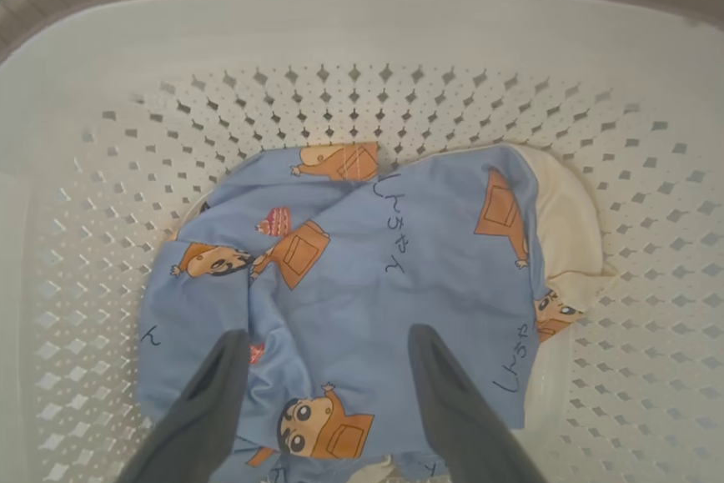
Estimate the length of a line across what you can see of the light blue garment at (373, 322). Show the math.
Physical size ≈ 21.7 cm
Edge pixels: (139, 326), (533, 320)
Size in the image = sqrt((533 - 139)^2 + (326 - 320)^2) = 394 px
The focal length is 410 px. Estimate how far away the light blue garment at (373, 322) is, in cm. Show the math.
Depth = focal length * physical size / size in the image = 410 * 21.7 / 394 = 22.6 cm
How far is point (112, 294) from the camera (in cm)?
20.5
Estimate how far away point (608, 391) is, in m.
0.211
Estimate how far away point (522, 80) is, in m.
0.156
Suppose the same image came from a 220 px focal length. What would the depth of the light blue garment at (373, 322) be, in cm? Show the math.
Depth = focal length * physical size / size in the image = 220 * 21.7 / 394 = 12.1 cm
